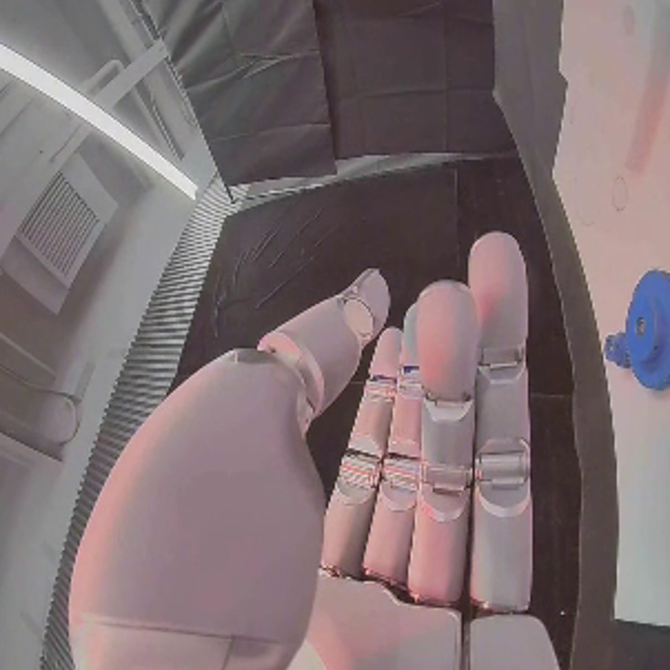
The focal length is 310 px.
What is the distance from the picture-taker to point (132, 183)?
165.4cm

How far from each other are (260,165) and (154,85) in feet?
5.50

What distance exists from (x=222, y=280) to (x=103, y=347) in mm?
749

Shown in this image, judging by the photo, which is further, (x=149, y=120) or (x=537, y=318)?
(x=149, y=120)

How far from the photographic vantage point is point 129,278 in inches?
57.29

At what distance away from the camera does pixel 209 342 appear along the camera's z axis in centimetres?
100.2

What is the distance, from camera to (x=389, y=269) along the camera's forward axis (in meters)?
0.91

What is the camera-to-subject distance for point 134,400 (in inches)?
39.62

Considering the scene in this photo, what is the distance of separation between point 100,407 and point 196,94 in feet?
3.72

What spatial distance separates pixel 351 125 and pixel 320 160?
0.600 ft

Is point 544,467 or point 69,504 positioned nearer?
point 544,467

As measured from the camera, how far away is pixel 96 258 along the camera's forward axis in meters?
1.42

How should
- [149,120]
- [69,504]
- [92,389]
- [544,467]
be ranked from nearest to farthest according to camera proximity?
[544,467] < [69,504] < [92,389] < [149,120]

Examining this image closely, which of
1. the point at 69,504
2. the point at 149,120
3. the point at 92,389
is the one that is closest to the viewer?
the point at 69,504

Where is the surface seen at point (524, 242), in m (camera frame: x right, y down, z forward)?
(0.585, -0.245, 0.837)

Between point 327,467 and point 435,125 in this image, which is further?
point 435,125

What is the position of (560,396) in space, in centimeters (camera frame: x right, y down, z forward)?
(55.8, 9.5, 62.6)

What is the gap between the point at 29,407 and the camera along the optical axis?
3.291 feet

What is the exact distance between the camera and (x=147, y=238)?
1.61m

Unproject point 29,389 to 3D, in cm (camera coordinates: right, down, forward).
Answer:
(-156.7, 14.8, 103.5)

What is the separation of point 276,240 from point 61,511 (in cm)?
130.6

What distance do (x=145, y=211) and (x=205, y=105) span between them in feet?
3.35

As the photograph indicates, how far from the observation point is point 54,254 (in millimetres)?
1171
